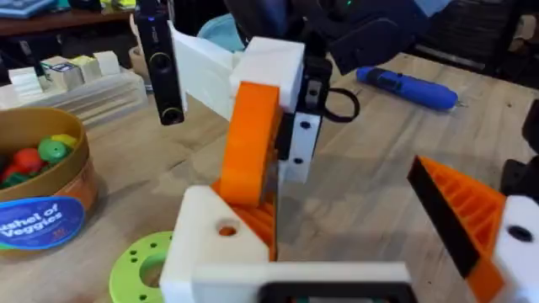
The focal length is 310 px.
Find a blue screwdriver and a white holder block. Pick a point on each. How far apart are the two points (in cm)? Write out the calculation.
Blue screwdriver: at (408, 88), depth ≈ 62.0 cm
White holder block: at (218, 244), depth ≈ 15.6 cm
Gap in the image plane ≈ 35.7 cm
Depth gap = 62.0 − 15.6 = 46.4 cm
Total distance = √(gap in the image plane² + depth gap²) = √(35.7² + 46.4²) = 58.5 cm
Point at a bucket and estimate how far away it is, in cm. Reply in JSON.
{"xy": [42, 194], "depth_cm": 26.3}
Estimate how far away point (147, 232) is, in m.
0.336
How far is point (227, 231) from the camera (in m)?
0.167
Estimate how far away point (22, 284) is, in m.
0.282
